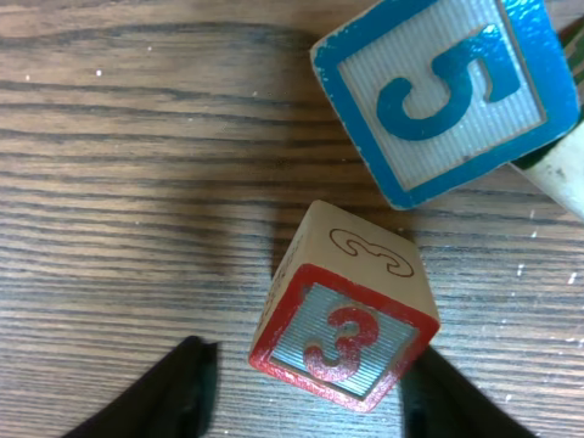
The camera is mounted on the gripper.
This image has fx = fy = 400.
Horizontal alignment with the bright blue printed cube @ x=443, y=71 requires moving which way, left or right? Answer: right
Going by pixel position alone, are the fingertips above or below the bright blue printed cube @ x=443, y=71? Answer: below
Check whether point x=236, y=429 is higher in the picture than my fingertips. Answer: no
